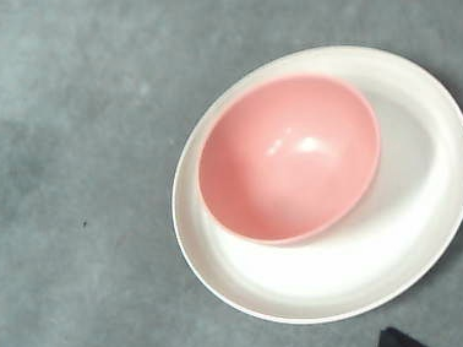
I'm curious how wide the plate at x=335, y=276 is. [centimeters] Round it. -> ~20cm.
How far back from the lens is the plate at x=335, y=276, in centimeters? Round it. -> ~36cm.
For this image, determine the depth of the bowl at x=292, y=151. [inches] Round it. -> ~16in.
